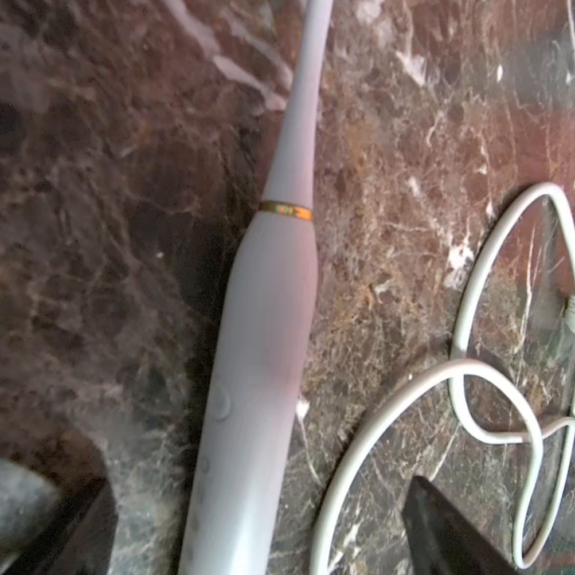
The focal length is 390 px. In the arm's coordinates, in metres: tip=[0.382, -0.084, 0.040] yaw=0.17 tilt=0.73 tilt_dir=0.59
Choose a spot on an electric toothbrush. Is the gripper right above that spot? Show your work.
Electric toothbrush: pixel (272, 282)
Going straight down, the gripper lands at: (252, 492)
Error right in the picture ≈ 0.006 m
Error up in the picture ≈ 0.050 m
Picture right, in the arm's axes = (cos(yaw), sin(yaw)) = (cos(0.17), sin(0.17)) = (0.986, 0.169)
Picture up, in the arm's axes = (-sin(yaw), cos(yaw)) = (-0.169, 0.986)
Move = error right × picture right + error up × picture up = 0.006 × (0.986, 0.169) + 0.050 × (-0.169, 0.986) = (-0.003, 0.050) m
New position = tip + move = (0.382, -0.084) + (-0.003, 0.050) = (0.379, -0.034) m
Distance to move = √((-0.003)² + 0.050²) = 0.050 m
Lined up (within 0.02 m)? 0.050 ≥ 0.02, so no
